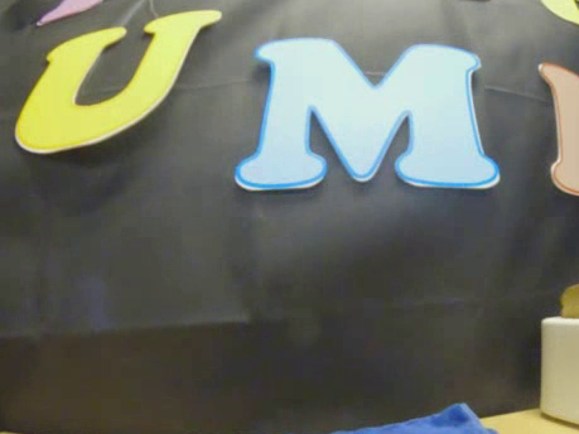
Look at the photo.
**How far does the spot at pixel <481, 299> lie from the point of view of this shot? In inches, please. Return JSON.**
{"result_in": 21.8}

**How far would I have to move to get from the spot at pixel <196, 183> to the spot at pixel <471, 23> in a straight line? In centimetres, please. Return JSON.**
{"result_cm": 62.2}

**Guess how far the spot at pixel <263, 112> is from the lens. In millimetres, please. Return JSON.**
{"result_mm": 651}

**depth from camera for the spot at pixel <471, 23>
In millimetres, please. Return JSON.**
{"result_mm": 701}

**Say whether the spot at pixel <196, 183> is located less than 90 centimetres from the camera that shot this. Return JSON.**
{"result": true}

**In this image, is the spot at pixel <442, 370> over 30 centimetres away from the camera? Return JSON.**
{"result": true}

